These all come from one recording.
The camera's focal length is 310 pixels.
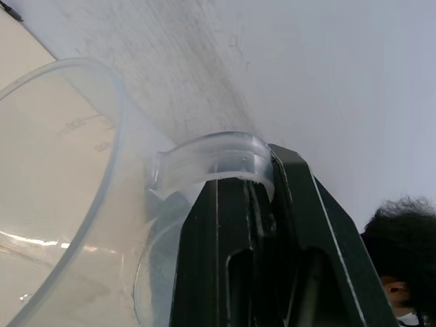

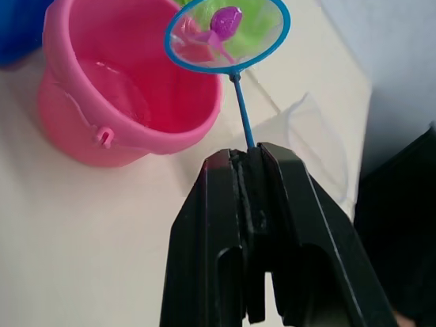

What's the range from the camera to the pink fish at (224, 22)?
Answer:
7.3 in.
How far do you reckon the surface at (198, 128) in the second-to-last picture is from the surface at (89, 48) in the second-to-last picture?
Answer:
10.8 in.
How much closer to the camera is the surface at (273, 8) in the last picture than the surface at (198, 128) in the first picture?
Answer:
20.7 in.
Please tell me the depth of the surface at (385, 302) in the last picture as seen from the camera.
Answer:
2.4 in.
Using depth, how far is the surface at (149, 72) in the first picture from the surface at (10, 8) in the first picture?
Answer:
9.0 in.
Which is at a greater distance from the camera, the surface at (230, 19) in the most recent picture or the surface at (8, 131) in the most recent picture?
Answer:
The surface at (8, 131) in the most recent picture.
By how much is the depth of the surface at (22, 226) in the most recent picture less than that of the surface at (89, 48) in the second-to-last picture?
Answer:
13.2 in.
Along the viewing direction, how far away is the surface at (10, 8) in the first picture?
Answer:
18.5 in.
